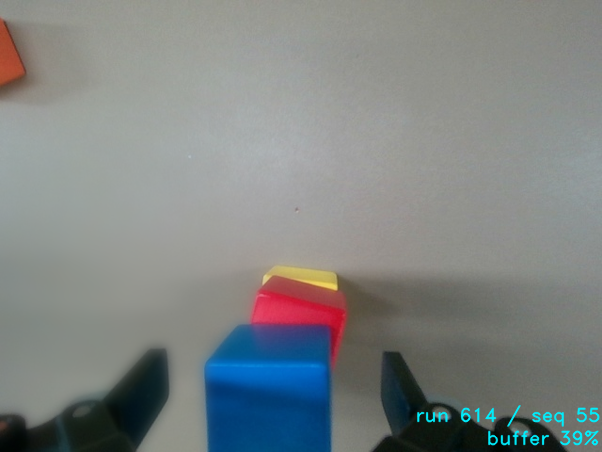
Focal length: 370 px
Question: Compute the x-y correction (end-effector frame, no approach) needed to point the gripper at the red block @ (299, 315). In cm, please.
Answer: Right by 0.9 centimeters and up by 1.0 centimeters

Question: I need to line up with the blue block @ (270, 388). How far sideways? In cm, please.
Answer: Left by 0.2 centimeters

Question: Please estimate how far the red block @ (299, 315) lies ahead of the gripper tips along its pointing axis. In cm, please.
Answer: 2.8 centimeters

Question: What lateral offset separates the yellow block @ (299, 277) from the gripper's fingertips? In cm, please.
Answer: Right by 0.9 centimeters

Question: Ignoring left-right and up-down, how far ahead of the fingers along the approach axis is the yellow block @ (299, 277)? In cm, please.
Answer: 9.1 centimeters

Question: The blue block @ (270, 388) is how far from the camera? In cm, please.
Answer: 13.9 centimeters

